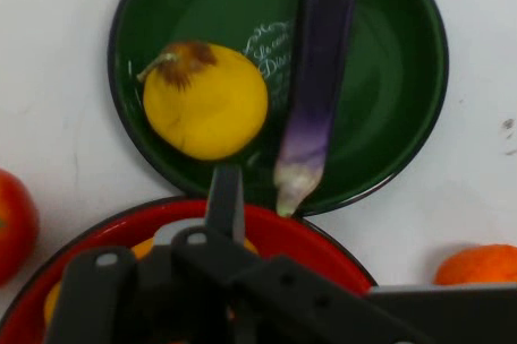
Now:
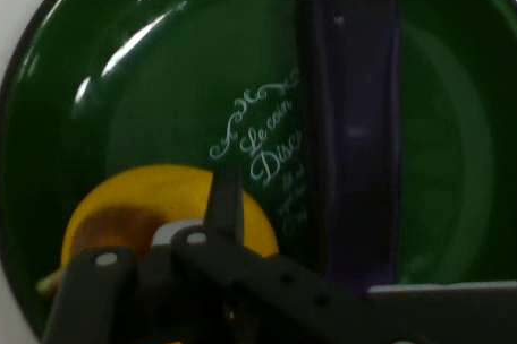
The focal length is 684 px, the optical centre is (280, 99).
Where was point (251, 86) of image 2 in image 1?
[265, 22]
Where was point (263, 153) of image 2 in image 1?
[267, 60]
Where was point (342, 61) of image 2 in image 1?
[320, 4]
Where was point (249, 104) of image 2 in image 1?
[263, 32]
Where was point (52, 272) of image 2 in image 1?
[135, 100]
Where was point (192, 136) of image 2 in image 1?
[226, 45]
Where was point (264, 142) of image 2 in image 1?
[269, 54]
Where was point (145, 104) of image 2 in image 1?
[201, 23]
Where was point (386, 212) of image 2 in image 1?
[332, 86]
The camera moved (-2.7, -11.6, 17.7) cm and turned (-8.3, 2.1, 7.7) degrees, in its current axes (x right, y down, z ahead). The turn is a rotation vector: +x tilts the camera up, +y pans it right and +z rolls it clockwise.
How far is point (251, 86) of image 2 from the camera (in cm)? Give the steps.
In image 1: (265, 22)
Lens distortion: small
With the camera's turn undone = (265, 22) rotated by (8.3, -2.1, -7.7) degrees = (222, -76)
Shift in y = -76 - 86 = -162 px
Pixels from centre = -76 - 99 = -175 px
Depth = (focal length × move down - pixels from centre × move ahead) / shift = (684 × (-11.6) - (-175) × 17.7) / (-162) = (-7934.4 - (-3097.5)) / (-162) = -4836.9 / (-162) = 29.9 cm
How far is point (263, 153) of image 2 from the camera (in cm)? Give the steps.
In image 1: (267, 60)
Lens distortion: small
With the camera's turn undone = (267, 60) rotated by (8.3, -2.1, -7.7) degrees = (229, -37)
Shift in y = -37 - 153 = -190 px
Pixels from centre = -37 - 99 = -136 px
Depth = (focal length × move down - pixels from centre × move ahead) / shift = (684 × (-11.6) - (-136) × 17.7) / (-190) = (-7934.4 - (-2407.2)) / (-190) = -5527.2 / (-190) = 29.1 cm
